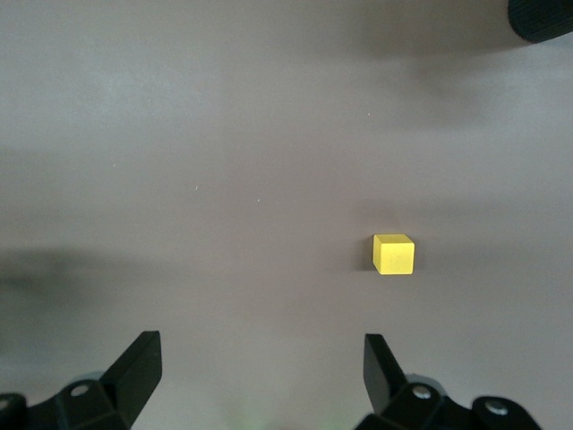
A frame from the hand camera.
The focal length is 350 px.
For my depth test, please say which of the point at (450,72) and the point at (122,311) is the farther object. Looks like the point at (122,311).
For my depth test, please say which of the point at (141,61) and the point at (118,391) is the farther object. Looks like the point at (141,61).
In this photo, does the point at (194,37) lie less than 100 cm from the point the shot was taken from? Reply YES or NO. YES
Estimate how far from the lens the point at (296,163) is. That's 53.1 cm.
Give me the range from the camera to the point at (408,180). About 53.4 cm.
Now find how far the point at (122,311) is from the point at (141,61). Straight line: 41.0 cm.
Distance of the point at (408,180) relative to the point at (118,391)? About 49.8 cm apart.
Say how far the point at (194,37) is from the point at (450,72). roughly 37.0 cm
